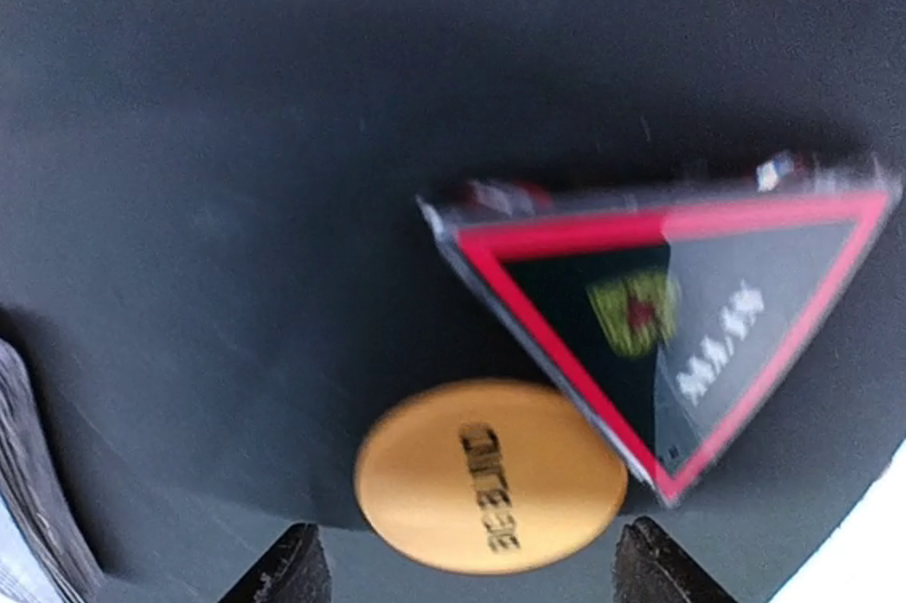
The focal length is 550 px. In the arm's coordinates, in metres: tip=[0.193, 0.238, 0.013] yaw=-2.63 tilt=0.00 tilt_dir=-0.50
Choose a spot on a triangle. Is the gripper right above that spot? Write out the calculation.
Triangle: pixel (669, 314)
Where the gripper would land: (471, 548)
Gap right in the image ≈ 0.027 m
Gap up in the image ≈ 0.052 m
Image right, in the arm's axes = (cos(yaw), sin(yaw)) = (cos(-2.63), sin(-2.63)) = (-0.872, -0.490)
Image up, in the arm's axes = (-sin(yaw), cos(yaw)) = (0.490, -0.872)
Move = gap right × image right + gap up × image up = 0.027 × (-0.872, -0.490) + 0.052 × (0.490, -0.872) = (0.002, -0.059) m
Target = tip + move = (0.193, 0.238) + (0.002, -0.059) = (0.195, 0.179) m
Length of the move = √(0.002² + (-0.059)²) = 0.059 m
Lined up (within 0.02 m)? 0.059 ≥ 0.02, so no
